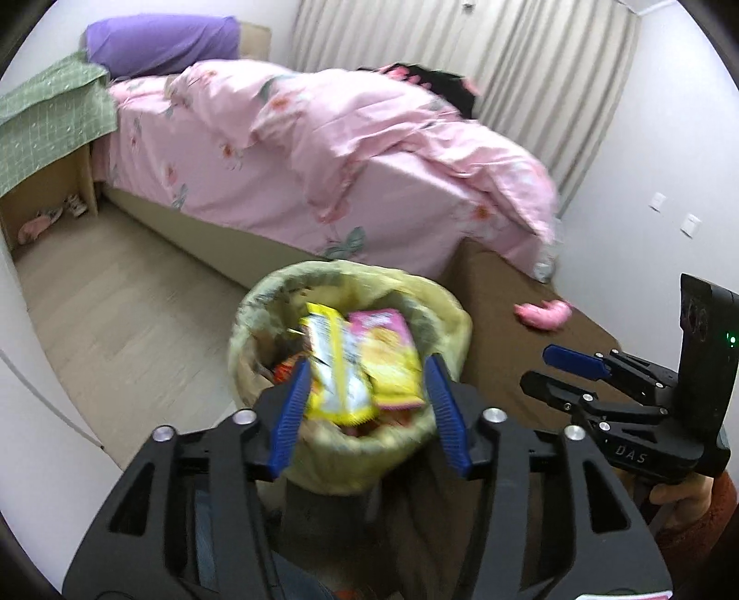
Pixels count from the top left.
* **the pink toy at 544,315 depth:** 0.36 m.
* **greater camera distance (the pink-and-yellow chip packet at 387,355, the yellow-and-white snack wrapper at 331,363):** The pink-and-yellow chip packet.
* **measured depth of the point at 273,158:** 0.57 m.
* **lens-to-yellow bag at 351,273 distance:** 0.34 m.
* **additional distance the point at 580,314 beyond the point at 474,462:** 0.43 m.
